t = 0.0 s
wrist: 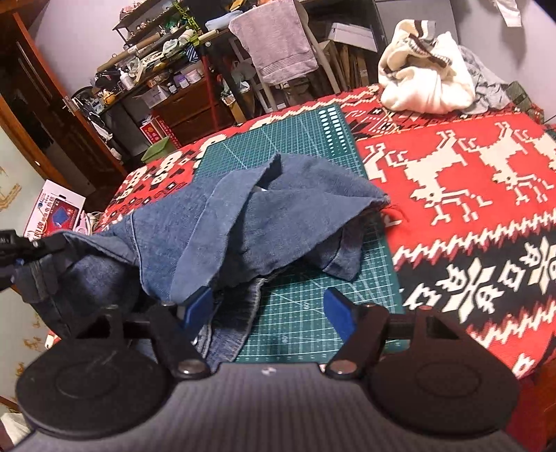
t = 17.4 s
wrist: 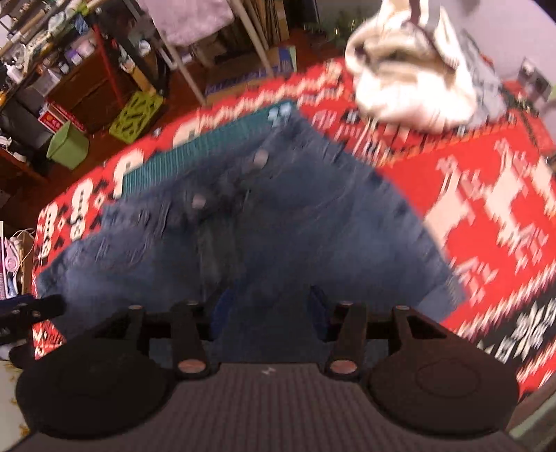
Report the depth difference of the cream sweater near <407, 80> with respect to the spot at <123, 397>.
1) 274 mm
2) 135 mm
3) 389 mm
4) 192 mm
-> 4
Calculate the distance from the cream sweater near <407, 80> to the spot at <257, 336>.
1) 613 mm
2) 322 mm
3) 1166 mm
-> 2
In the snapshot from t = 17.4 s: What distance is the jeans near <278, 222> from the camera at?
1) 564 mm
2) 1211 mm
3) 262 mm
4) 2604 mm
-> 3
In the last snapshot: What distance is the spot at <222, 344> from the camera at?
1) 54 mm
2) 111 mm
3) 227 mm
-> 3
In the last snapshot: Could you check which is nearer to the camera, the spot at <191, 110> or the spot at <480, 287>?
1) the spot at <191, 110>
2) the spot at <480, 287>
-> 2
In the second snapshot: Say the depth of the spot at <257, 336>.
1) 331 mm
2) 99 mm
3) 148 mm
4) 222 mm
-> 4
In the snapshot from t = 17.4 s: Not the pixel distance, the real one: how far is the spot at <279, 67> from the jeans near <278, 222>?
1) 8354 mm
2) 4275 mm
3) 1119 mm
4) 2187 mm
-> 3
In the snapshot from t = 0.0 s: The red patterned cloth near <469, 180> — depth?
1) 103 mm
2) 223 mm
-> 2
